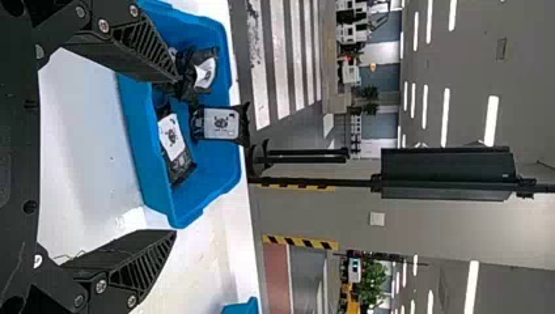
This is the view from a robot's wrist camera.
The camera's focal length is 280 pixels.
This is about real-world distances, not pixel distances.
Going straight from pixel (327, 33) to pixel (401, 174) covers 6.05 m.
A string stretched from pixel (317, 152) to pixel (183, 42) would measure 2.30 m.
Pixel (316, 77) lies at a distance from pixel (268, 114) of about 3.15 m.
In the comparison between pixel (316, 77) and pixel (183, 42), the closer to the camera is pixel (183, 42).
Pixel (268, 114) appears at a camera distance of 3.29 m.
The camera's distance to pixel (327, 33) is greater than its distance to pixel (401, 174) by 5.16 m.
Subtracting the depth of pixel (179, 262) from that of pixel (317, 152) gives 2.21 m.
